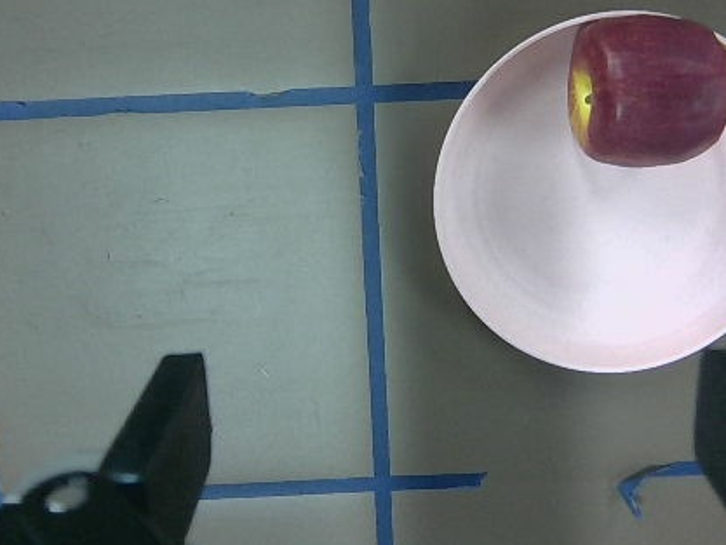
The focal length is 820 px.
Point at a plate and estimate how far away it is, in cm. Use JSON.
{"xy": [605, 284], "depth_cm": 46.9}
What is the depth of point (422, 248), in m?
0.469
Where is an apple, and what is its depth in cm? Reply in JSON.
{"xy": [650, 87], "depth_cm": 37.7}
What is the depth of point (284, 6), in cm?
44.2
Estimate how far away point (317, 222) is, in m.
0.466
